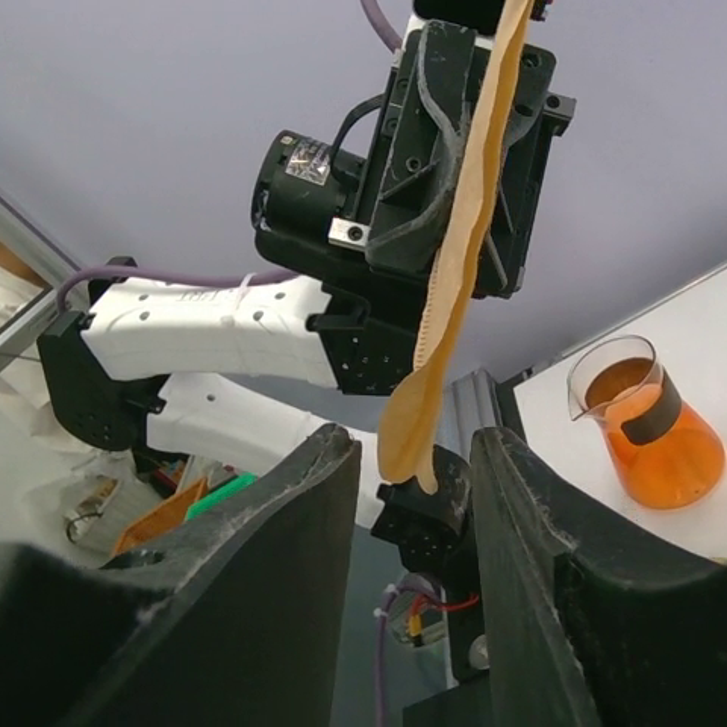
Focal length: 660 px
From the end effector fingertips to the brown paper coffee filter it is 1.3 centimetres.
